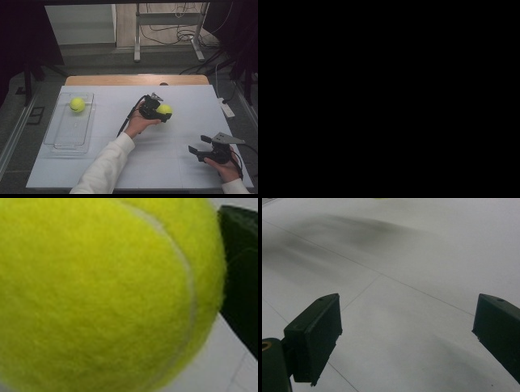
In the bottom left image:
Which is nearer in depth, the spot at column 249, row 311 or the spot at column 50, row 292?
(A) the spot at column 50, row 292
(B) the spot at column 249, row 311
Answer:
(A) the spot at column 50, row 292
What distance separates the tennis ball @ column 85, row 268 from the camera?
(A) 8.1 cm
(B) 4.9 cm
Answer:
(A) 8.1 cm
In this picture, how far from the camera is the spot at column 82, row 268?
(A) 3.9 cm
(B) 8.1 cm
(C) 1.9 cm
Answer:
(B) 8.1 cm
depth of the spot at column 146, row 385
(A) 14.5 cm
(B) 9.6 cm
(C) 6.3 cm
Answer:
(B) 9.6 cm
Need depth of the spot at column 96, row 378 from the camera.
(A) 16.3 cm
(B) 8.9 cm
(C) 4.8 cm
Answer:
(B) 8.9 cm
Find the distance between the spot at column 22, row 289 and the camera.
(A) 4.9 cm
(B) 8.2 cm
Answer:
(B) 8.2 cm
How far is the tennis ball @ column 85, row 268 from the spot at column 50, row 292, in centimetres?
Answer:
0.9 cm.
